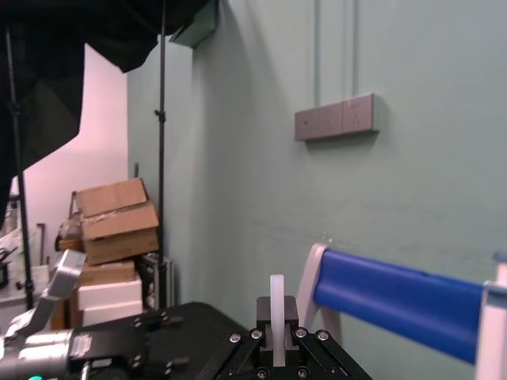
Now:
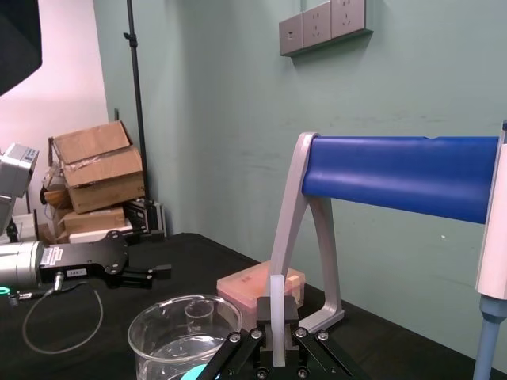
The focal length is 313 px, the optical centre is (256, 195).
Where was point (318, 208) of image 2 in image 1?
[327, 313]
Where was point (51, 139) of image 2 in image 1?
[74, 193]
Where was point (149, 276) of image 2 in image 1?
[168, 371]
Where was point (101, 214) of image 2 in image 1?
[113, 268]
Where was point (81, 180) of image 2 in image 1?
[97, 234]
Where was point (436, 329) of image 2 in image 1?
out of view
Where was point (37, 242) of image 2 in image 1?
[70, 332]
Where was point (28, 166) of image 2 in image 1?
[78, 274]
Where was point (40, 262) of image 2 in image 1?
[71, 352]
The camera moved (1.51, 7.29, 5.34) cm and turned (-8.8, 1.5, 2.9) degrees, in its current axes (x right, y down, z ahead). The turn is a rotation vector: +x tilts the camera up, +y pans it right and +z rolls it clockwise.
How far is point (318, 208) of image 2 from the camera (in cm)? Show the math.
Same point in image 1: (327, 313)
Lens distortion: small
Without the rotation = (327, 313) rotated by (8.8, -1.5, -2.9) degrees = (320, 257)
Parallax in y = 257 - 208 = 49 px
Pixels from centre = 257 - 195 = 62 px
Depth = (focal length * move down - pixels from centre * move ahead) / parallax = (313 * 7.29 - 62 * 5.34) / 49 = (2281.77 - 331.08) / 49 = 1950.69 / 49 = 39.8 cm
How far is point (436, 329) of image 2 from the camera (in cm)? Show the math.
Same point in image 1: out of view, so can't triangulate
Depth ≈ 66.7 cm
